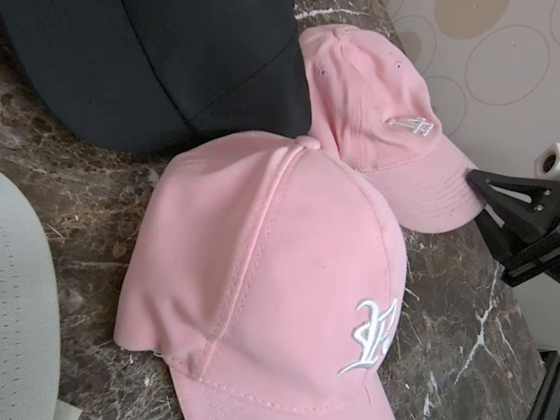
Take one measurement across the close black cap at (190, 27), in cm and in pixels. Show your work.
True span ≈ 16.6 cm
Edges: (4, 27), (295, 27)
Span in the image = 295 - 4 = 291 px
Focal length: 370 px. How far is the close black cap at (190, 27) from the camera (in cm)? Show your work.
Distance from the camera = focal length · true span / span in the image = 370 · 16.6 / 291 = 21.1 cm
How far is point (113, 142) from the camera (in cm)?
21.8
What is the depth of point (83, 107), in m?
0.199
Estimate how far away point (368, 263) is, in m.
0.185
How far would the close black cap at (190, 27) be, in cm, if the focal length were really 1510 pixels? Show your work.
Distance from the camera = focal length · true span / span in the image = 1510 · 16.6 / 291 = 86.1 cm
